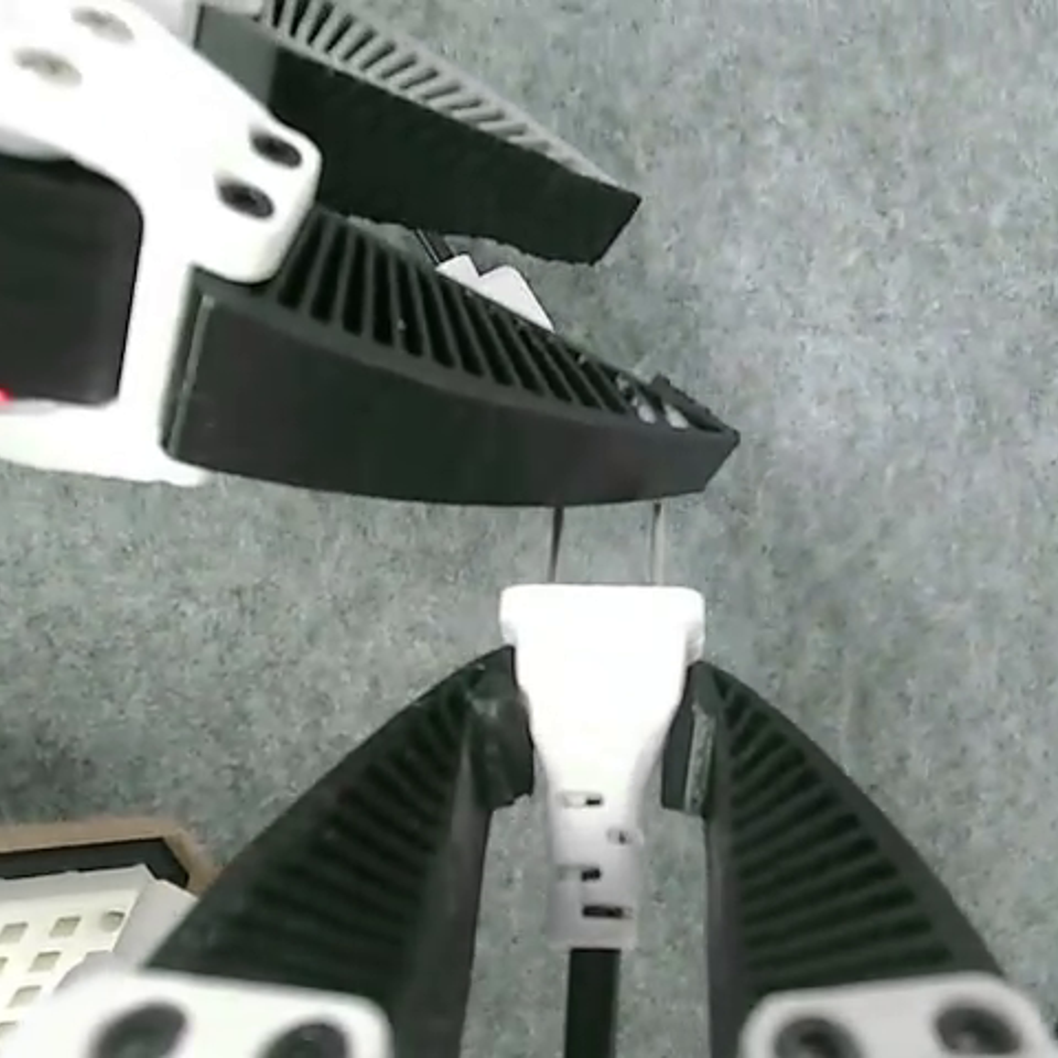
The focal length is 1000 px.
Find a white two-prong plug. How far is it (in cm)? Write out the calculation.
Pixel: (602, 653)
Opposite edges: (601, 585), (601, 944)
Size in the image = 944 - 585 = 359 px
True size ≈ 4.7 cm
Depth = focal length · true size / size in the image = 1000 · 4.7 / 359 = 13.1 cm
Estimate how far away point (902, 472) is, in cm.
31.2
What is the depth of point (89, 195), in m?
0.09
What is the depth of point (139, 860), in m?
0.25
